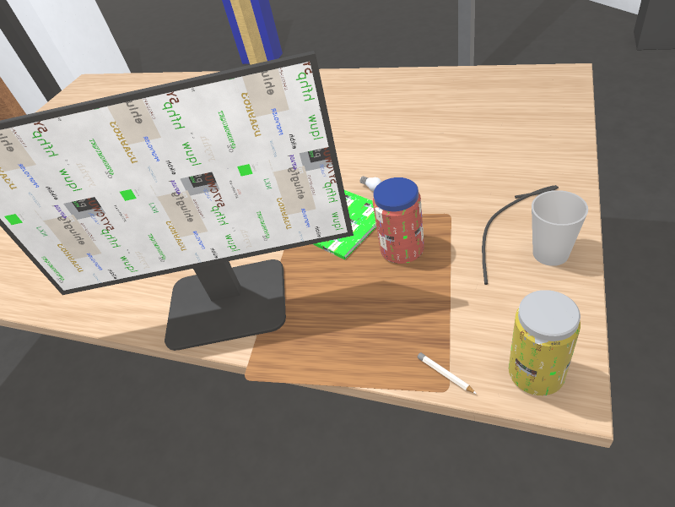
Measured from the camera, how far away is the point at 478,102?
4.110 feet

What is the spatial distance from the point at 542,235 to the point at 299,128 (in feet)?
1.416

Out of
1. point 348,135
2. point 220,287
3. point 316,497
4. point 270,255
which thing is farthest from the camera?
point 316,497

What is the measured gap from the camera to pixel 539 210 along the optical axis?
33.51 inches

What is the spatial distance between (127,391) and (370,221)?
119.8 cm

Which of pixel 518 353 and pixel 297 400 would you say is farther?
pixel 297 400

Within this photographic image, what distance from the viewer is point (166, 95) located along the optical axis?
633mm

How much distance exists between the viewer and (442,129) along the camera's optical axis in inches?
47.22

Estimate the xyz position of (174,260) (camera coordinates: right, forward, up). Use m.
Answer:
(-0.272, 0.834, -0.012)

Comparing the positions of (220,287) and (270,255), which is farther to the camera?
(270,255)

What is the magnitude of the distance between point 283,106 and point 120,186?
0.266 metres

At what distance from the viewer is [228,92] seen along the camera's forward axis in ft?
2.095

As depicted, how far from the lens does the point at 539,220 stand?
80.0cm

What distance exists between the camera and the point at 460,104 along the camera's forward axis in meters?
1.262

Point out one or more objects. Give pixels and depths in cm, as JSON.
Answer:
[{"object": "pencil", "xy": [445, 373], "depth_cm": 74.9}, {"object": "jar", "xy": [398, 220], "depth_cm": 84.2}, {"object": "cup", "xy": [553, 236], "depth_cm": 80.3}]

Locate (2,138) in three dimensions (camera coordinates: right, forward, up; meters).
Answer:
(-0.434, 0.648, 0.149)

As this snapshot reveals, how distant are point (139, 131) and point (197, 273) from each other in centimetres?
29.0

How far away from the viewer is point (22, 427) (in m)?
1.700
